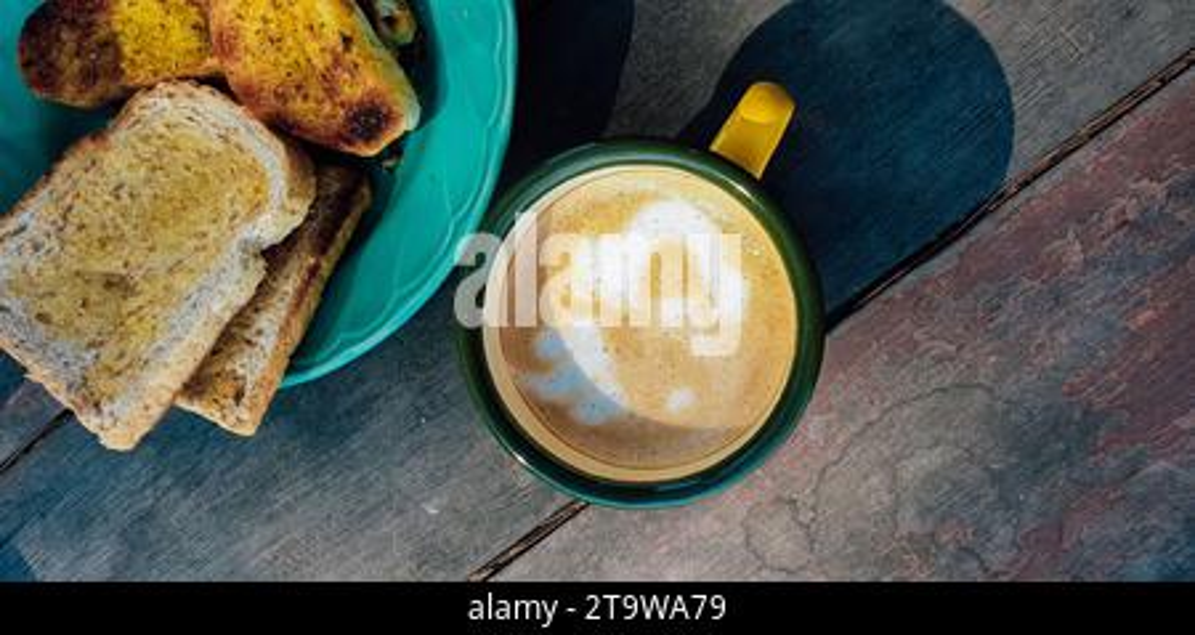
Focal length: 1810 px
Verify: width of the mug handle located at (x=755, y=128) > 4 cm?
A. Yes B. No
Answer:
B
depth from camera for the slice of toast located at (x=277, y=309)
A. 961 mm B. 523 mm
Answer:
B
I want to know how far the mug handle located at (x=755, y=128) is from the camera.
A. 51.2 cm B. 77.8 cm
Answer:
A
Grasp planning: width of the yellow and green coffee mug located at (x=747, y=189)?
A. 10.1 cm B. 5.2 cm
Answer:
A
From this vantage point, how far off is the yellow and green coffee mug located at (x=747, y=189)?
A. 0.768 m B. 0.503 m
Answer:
B
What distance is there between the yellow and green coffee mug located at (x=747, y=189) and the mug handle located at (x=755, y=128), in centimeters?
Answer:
2.0 cm
